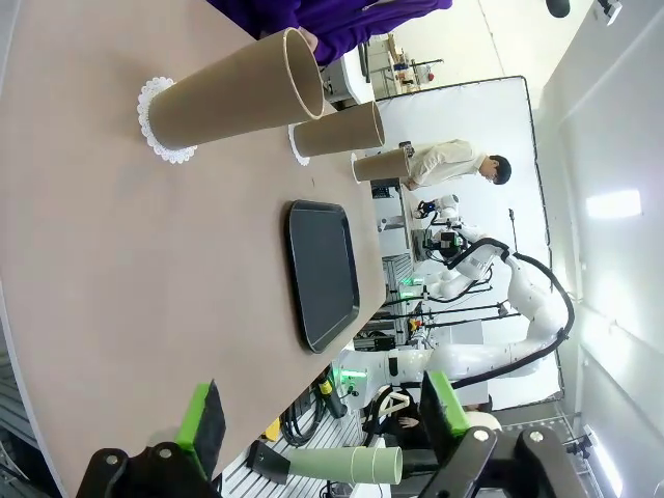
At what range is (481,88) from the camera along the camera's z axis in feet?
11.450

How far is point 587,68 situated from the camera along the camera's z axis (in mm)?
3080

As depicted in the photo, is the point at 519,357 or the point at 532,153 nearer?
the point at 519,357

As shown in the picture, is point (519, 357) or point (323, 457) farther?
point (519, 357)

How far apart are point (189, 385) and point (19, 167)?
0.842ft

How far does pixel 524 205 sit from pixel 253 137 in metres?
3.797

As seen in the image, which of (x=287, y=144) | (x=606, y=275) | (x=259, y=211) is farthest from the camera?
(x=606, y=275)

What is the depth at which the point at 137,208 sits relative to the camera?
314 millimetres

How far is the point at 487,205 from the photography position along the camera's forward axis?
11.960ft

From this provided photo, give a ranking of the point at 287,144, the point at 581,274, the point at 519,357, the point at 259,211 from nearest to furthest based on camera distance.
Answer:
the point at 259,211, the point at 287,144, the point at 519,357, the point at 581,274

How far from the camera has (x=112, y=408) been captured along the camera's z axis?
253 mm

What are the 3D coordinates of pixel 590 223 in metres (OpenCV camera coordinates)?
(3.075, -0.389, 3.592)

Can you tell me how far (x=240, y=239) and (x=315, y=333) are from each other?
0.880 ft

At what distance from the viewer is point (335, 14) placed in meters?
0.709

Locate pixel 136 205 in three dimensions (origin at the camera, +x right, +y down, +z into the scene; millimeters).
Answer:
(-172, -47, 313)

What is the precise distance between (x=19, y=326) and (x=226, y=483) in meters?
0.526

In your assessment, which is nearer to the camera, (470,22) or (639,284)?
(639,284)

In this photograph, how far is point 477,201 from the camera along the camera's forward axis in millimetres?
3654

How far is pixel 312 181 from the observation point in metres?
0.790

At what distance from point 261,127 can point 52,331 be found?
244mm

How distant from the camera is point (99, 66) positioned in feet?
0.879

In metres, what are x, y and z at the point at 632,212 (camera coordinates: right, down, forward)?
(2.996, -0.439, 2.783)

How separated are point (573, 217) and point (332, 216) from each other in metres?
4.439
